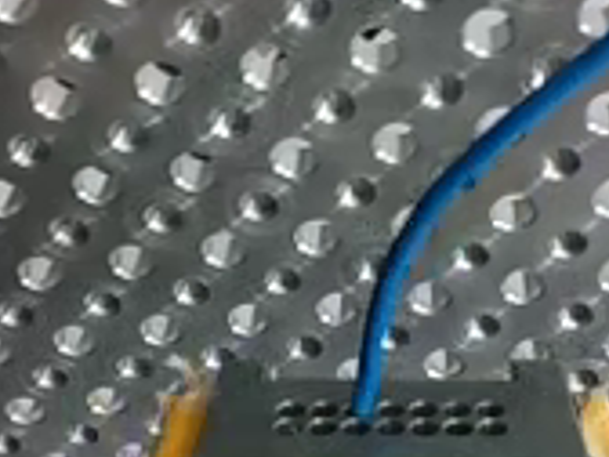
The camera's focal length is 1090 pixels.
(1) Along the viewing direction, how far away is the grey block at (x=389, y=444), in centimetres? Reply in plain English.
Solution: The grey block at (x=389, y=444) sits 11.3 cm from the camera.
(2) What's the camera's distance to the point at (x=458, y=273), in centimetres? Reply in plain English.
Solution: The point at (x=458, y=273) lies at roughly 22.5 cm from the camera.
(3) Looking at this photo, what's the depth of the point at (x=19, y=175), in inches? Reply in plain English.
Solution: The camera sees the point at (x=19, y=175) at a depth of 8.6 in.
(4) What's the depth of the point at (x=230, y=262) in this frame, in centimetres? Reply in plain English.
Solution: The point at (x=230, y=262) has a depth from the camera of 22.9 cm.
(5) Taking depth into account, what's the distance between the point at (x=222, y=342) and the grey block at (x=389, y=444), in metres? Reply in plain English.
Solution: The real-world distance between the point at (x=222, y=342) and the grey block at (x=389, y=444) is approximately 0.133 m.
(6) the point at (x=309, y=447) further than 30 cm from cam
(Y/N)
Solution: N
